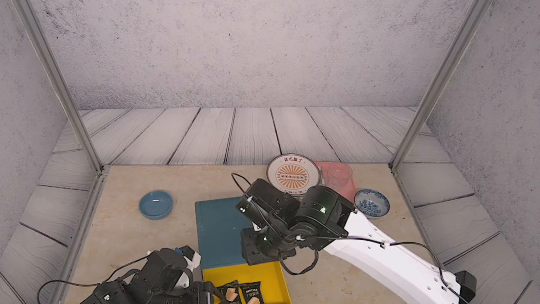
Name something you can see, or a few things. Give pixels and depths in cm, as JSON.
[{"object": "blue ceramic dish", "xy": [156, 204], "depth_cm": 110.2}]
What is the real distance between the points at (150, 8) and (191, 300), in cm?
75.3
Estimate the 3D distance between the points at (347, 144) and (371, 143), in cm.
9.2
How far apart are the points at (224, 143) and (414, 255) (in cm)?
84.6
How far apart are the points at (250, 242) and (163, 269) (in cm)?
16.6
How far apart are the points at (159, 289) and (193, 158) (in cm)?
76.4
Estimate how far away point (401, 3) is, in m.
0.84
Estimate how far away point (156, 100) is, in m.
1.06
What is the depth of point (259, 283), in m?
0.76
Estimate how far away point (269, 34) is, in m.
0.90
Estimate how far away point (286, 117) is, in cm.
111.8
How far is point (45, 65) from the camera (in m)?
0.92
